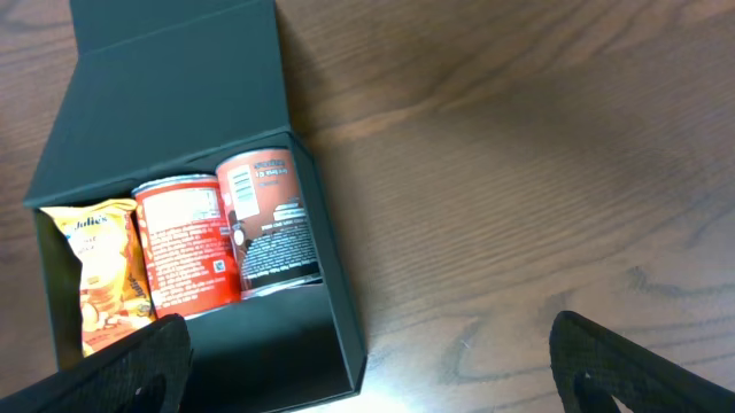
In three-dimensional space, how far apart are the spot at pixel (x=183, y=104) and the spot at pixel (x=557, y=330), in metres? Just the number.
0.290

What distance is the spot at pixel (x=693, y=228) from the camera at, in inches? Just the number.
12.1

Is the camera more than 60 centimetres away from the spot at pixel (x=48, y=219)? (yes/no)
No.

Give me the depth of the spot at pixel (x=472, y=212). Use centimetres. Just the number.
32.2

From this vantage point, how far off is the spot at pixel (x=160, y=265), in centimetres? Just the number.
26.2

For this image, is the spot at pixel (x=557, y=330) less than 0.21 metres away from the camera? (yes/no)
Yes.

